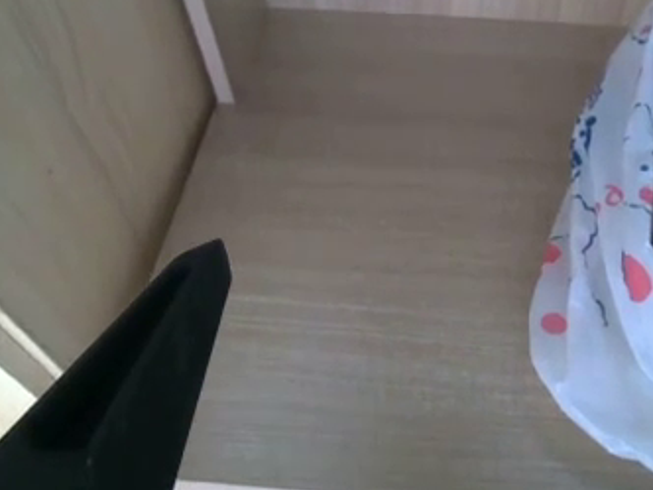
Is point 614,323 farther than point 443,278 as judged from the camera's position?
No

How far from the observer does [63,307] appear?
42.5 centimetres

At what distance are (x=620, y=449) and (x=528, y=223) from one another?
0.19 meters

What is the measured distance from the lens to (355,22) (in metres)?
0.65

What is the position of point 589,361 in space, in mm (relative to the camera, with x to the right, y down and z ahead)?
(152, 67, 358)

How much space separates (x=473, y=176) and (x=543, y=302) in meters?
0.15

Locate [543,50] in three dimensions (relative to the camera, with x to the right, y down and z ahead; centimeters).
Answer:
(20.5, -18.4, 60.3)

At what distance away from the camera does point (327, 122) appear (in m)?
0.56

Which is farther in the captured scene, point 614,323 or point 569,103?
point 569,103

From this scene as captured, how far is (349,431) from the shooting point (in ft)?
1.30

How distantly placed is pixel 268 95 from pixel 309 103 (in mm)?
38

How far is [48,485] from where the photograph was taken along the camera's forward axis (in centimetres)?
8.0

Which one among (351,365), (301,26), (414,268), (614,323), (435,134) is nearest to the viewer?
(614,323)

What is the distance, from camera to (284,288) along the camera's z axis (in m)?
0.47

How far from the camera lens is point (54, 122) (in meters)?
0.40

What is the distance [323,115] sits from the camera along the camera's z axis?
0.57 meters

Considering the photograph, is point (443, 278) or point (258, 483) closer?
point (258, 483)

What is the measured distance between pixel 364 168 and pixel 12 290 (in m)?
0.27

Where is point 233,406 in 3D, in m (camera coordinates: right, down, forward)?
(-0.058, 0.102, 0.415)

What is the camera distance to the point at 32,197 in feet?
1.27

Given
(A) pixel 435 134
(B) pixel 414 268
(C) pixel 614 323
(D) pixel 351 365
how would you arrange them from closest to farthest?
1. (C) pixel 614 323
2. (D) pixel 351 365
3. (B) pixel 414 268
4. (A) pixel 435 134

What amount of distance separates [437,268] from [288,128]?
0.620ft

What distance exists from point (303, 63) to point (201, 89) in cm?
10.1
